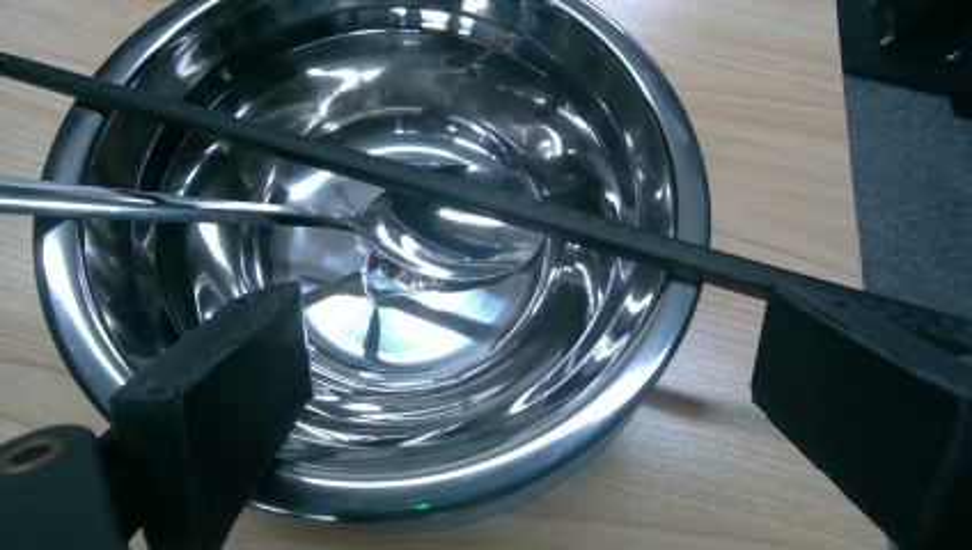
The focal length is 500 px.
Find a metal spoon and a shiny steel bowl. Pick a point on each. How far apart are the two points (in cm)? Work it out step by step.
Metal spoon: pixel (457, 246), depth ≈ 13.7 cm
Shiny steel bowl: pixel (473, 402), depth ≈ 12.1 cm
Offset across the image ≈ 3.9 cm
Depth offset = 13.7 - 12.1 = 1.6 cm
Straight-line distance = √(offset across the image² + depth offset²) = √(3.9² + 1.6²) = 4.2 cm
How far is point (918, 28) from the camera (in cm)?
105.8
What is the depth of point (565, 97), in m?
0.137
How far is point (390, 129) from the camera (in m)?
0.151
